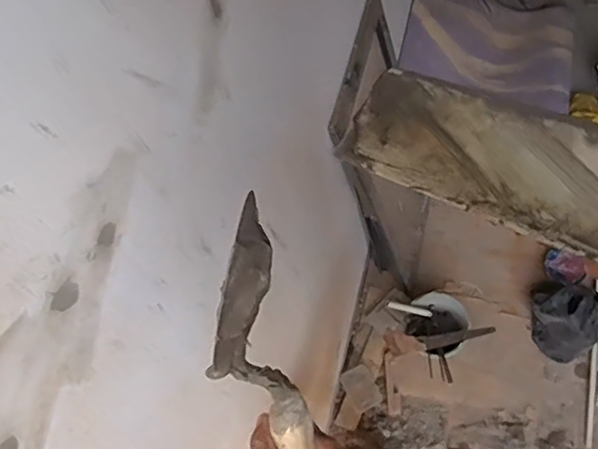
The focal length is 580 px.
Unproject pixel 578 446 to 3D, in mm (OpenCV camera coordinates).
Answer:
(1097, 876, 2167)

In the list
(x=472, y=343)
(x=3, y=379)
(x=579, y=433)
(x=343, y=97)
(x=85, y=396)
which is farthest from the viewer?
(x=472, y=343)

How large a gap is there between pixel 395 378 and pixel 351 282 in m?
0.45

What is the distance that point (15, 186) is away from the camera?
1.930ft

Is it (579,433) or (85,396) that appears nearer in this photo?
(85,396)

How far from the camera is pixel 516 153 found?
0.35 m

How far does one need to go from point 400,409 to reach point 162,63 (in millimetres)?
1950

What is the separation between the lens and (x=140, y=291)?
82.8cm

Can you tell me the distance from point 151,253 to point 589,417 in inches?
80.80

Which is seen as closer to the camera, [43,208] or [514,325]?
[43,208]

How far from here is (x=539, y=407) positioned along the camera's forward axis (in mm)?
2274

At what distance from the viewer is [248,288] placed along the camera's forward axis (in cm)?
40.7

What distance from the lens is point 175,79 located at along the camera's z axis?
0.80m

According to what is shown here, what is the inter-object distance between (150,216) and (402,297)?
1.85 meters

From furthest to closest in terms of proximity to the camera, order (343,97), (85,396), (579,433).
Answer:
(579,433)
(343,97)
(85,396)

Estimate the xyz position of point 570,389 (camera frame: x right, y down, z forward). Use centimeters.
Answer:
(111.5, 67.9, 226.7)

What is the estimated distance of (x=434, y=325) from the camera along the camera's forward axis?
2.32m

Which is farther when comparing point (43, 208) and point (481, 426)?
point (481, 426)

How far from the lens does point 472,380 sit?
2.39 meters

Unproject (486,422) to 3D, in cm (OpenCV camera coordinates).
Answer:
(75.5, 79.5, 226.9)

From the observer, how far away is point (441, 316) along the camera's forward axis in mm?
2413

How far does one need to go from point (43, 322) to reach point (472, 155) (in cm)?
49.8

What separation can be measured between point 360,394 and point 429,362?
333mm
